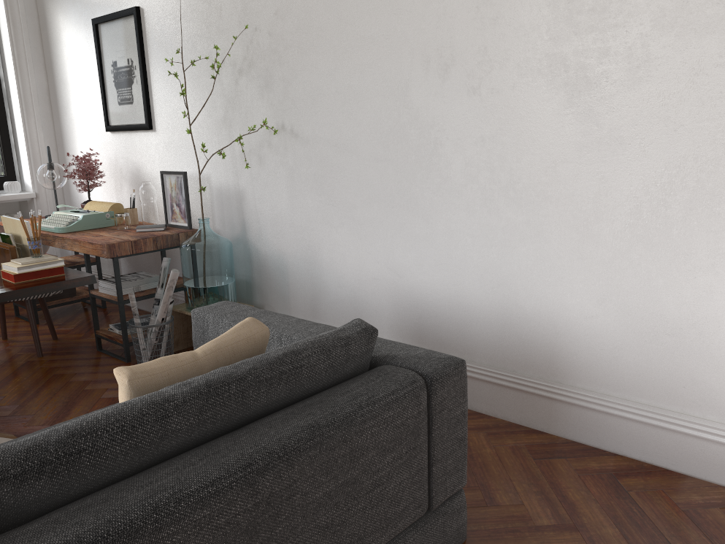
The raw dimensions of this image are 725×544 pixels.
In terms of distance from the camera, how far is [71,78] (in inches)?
207

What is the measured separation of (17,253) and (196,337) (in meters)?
1.07

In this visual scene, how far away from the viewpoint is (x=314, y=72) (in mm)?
3468

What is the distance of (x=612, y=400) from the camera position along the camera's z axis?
8.75ft

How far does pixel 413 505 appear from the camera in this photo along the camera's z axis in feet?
6.20

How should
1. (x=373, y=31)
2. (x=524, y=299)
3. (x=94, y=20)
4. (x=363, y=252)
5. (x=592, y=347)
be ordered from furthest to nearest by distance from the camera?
(x=94, y=20) > (x=363, y=252) > (x=373, y=31) > (x=524, y=299) > (x=592, y=347)

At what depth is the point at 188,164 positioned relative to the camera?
4.40m

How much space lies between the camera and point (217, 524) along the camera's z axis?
4.40ft

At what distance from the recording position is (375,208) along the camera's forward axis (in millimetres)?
3354

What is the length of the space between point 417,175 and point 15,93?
4025 millimetres

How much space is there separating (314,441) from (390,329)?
191 centimetres

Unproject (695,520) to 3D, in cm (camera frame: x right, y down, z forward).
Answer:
(114, 86, 221)

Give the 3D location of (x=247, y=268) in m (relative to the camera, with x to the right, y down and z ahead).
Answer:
(-0.74, -0.02, 4.17)

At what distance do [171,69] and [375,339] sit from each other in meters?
3.11

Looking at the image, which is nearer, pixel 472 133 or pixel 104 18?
pixel 472 133

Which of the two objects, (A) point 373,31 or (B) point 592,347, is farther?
(A) point 373,31

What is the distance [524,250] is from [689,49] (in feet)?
3.20

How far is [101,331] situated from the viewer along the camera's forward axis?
414 centimetres

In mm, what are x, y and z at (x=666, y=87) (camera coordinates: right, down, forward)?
(1086, -660, 2337)

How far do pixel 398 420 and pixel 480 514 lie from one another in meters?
0.75

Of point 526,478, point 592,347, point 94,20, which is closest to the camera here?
point 526,478

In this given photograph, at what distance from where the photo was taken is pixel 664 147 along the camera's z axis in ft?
7.80

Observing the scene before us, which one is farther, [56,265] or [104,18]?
[104,18]
